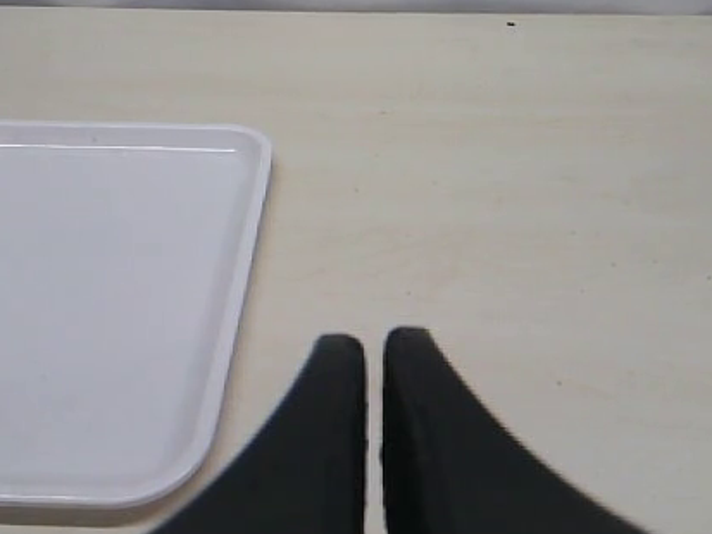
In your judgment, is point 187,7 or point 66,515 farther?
point 187,7

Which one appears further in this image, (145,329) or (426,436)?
(145,329)

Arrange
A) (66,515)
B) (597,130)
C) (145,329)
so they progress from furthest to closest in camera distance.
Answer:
(597,130), (145,329), (66,515)

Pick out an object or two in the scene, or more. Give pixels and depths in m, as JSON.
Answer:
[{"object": "tray", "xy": [33, 316], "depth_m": 0.403}]

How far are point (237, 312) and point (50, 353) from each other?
0.08 meters

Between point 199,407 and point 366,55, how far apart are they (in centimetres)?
34.2

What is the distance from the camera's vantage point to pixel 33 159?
50.5 centimetres

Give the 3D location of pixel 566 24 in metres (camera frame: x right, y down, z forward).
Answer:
(0.165, -0.189, 0.656)

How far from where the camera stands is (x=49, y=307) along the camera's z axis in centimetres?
40.8

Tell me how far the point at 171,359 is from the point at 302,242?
10.1 centimetres

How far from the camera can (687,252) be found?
17.56 inches

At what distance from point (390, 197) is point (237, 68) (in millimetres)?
192

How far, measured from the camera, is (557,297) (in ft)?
1.37

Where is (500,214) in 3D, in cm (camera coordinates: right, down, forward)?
(8.0, -2.9, 46.9)

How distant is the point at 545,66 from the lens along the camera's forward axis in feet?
1.98

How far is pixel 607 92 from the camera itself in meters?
0.57

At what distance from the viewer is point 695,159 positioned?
513 millimetres

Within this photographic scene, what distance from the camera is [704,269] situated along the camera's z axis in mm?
435
